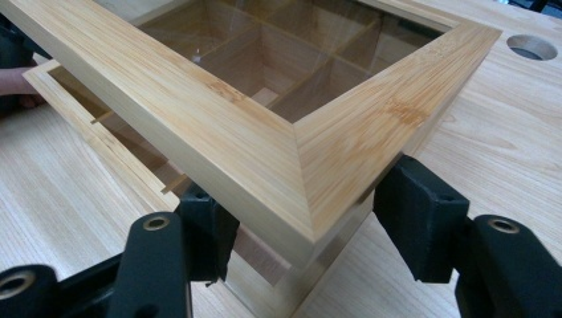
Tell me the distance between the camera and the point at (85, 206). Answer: 217 millimetres
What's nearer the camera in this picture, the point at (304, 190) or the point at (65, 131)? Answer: The point at (304, 190)
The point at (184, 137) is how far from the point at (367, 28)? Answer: 193 millimetres
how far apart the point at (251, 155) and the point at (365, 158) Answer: 31 millimetres
